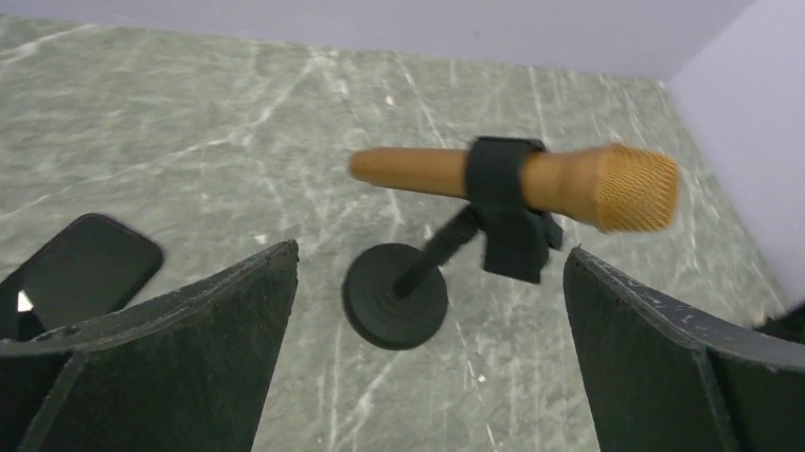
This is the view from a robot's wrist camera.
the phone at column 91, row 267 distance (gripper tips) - 35.6 centimeters
